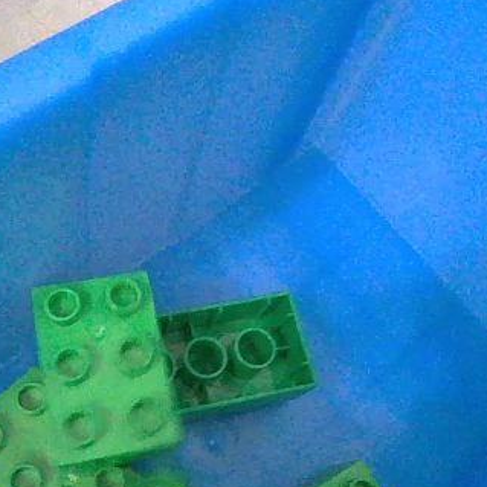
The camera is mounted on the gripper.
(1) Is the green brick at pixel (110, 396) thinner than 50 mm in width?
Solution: Yes.
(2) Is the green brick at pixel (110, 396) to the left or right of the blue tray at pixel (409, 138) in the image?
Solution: left
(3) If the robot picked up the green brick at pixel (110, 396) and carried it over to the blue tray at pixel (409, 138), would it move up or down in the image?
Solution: up
